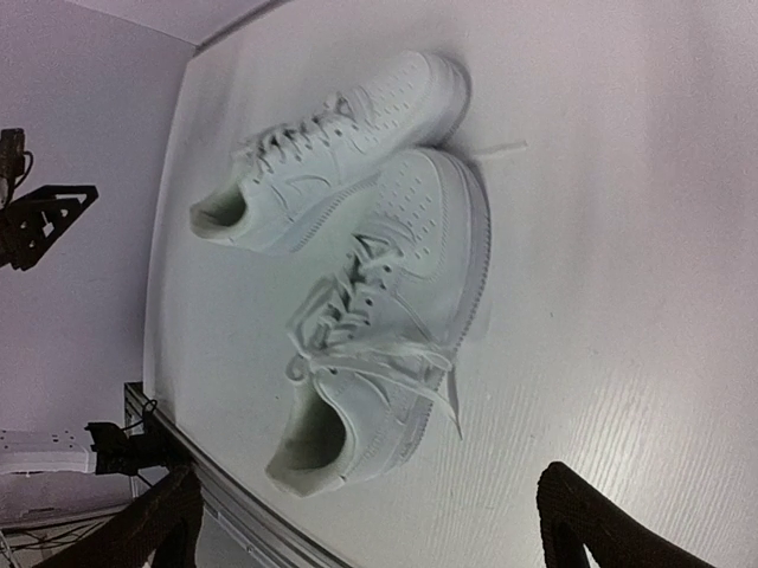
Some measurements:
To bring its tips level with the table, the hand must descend 21.4 centimetres.
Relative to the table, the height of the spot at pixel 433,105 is 4.1 centimetres.
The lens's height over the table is 29.0 centimetres.
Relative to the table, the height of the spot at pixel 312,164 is 7.9 centimetres.
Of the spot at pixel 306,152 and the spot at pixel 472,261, the spot at pixel 306,152 is higher.
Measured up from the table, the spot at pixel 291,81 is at 0.0 centimetres.
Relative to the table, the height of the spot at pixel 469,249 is 2.5 centimetres.
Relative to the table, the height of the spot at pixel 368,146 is 5.6 centimetres.
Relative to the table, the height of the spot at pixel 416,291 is 5.2 centimetres.
